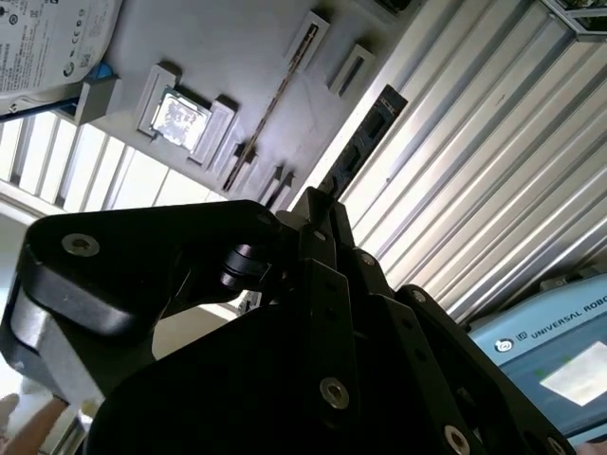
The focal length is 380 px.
**Question:** What's the depth of the surface at (528, 364) in this frame? Tell me briefly.
**Answer:** Seen from the camera, the surface at (528, 364) lies at a depth of 0.358 m.

**Question:** the depth at the surface at (175, 240)? Tell me briefly.
**Answer:** The distance between the lens and the surface at (175, 240) is 0.085 m.

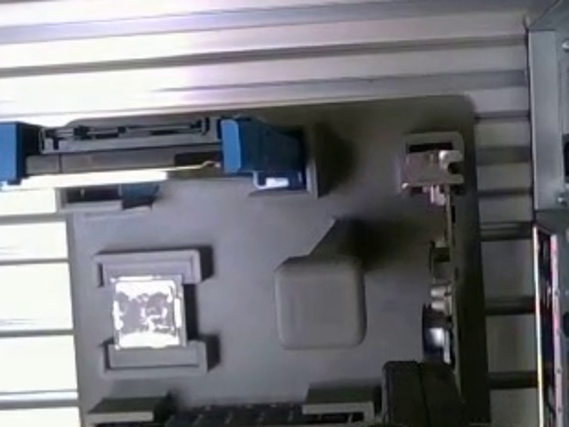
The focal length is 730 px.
**Question:** What's the depth of the surface at (89, 321) in this frame? Tell me briefly.
**Answer:** Seen from the camera, the surface at (89, 321) lies at a depth of 0.398 m.

**Question:** the depth at the surface at (147, 391)? Tell me briefly.
**Answer:** The distance between the lens and the surface at (147, 391) is 0.397 m.

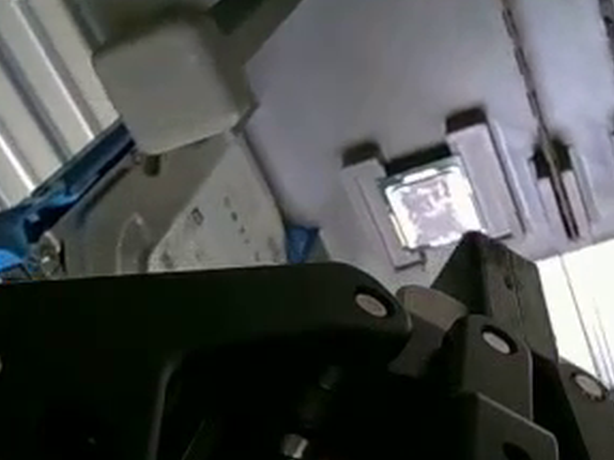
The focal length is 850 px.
**Question:** What's the depth of the surface at (576, 37) in this frame? Tell me briefly.
**Answer:** Seen from the camera, the surface at (576, 37) lies at a depth of 0.325 m.

**Question:** the depth at the surface at (140, 236)? Tell me briefly.
**Answer:** The distance between the lens and the surface at (140, 236) is 0.277 m.

